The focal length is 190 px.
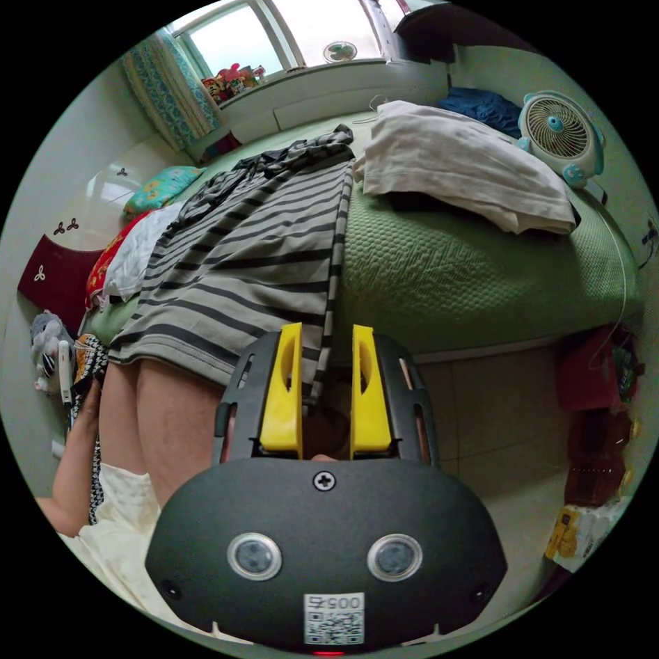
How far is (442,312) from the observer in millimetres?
201

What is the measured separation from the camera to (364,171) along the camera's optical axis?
22.0 centimetres

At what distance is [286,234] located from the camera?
24.6 centimetres

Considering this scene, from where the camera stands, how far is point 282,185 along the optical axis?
1.157ft

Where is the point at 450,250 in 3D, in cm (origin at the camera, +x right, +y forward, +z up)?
(13.8, 18.5, 9.0)

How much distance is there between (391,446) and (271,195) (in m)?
0.46

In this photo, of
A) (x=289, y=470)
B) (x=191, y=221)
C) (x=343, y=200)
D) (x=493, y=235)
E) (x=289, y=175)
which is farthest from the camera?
(x=191, y=221)

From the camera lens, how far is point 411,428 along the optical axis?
0.204 ft

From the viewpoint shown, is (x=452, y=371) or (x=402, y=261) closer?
(x=402, y=261)

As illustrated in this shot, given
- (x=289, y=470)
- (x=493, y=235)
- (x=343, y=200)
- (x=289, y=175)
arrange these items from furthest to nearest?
(x=289, y=175), (x=343, y=200), (x=493, y=235), (x=289, y=470)

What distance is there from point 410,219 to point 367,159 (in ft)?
0.37

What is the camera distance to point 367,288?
21.4cm

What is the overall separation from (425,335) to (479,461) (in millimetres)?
562

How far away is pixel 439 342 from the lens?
23.4 centimetres

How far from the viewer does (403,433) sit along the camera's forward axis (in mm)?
61

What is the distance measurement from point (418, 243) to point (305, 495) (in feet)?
0.77

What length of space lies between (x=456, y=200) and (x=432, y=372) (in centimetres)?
51.3

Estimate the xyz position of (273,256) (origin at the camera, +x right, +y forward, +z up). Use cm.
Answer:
(-7.2, 23.4, 9.4)

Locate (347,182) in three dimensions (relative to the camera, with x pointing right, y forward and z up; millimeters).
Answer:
(28, 260, 236)

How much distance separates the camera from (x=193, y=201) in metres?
0.49

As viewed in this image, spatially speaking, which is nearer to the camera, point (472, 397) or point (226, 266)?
point (226, 266)

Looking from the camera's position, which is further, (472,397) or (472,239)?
(472,397)

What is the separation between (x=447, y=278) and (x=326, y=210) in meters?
0.18
